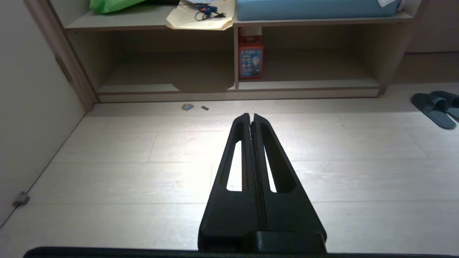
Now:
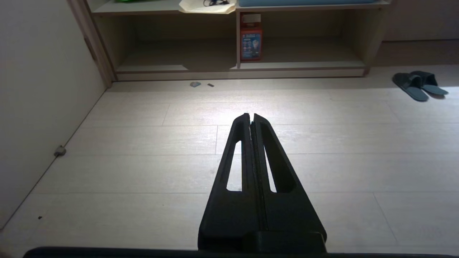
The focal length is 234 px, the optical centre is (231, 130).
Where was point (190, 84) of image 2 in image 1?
[182, 106]
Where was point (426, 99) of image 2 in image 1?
[453, 126]
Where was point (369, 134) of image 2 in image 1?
[391, 173]
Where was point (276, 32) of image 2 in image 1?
[278, 44]
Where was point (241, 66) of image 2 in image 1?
[239, 86]
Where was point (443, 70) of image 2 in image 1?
out of view
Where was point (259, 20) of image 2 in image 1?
[259, 33]
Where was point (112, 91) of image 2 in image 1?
[93, 115]
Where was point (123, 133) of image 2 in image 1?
[102, 172]
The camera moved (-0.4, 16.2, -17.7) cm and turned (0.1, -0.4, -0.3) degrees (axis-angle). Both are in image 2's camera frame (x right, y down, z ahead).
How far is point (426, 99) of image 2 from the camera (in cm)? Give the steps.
In image 1: (453, 126)
Lens distortion: small
With the camera's turn undone = (453, 126) rotated by (-0.1, 0.4, 0.3) degrees = (456, 128)
Disparity in x = 456 - 426 = 30 px
Pixels from centre = 456 - 231 = 225 px
Depth = (focal length * move right - pixels from centre * move ahead) / disparity = (234 * (-0.4) - 225 * (-17.7)) / 30 = (-93.6 - (-3982.5)) / 30 = 3888.9 / 30 = 129.6 cm
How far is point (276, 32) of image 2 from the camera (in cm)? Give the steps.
In image 1: (278, 44)
Lens distortion: small
With the camera's turn undone = (278, 44) rotated by (-0.1, 0.4, 0.3) degrees = (280, 45)
Disparity in y = 45 - 32 = 13 px
Pixels from centre = 45 - 130 = -85 px
Depth = (focal length * move down - pixels from centre * move ahead) / disparity = (234 * 16.2 - (-85) * (-17.7)) / 13 = (3790.8 - 1504.5) / 13 = 2286.3 / 13 = 175.9 cm
